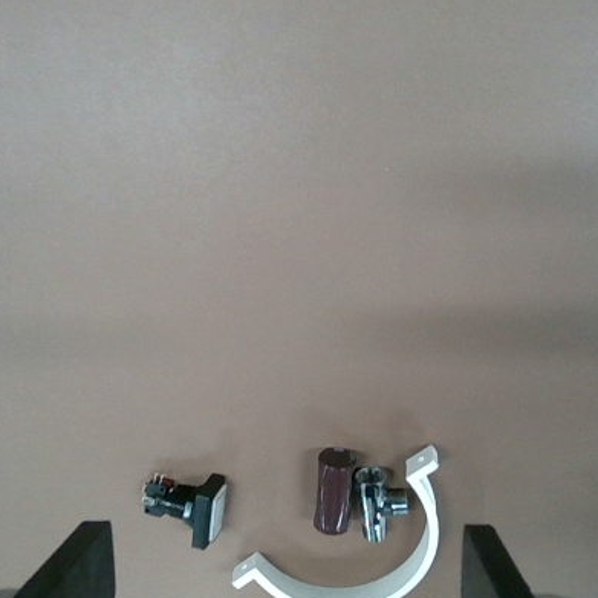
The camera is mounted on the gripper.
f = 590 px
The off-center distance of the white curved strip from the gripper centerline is 5 centimeters right.
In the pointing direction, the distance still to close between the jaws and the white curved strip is 31 centimeters.
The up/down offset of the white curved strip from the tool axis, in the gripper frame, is 18 centimeters down.
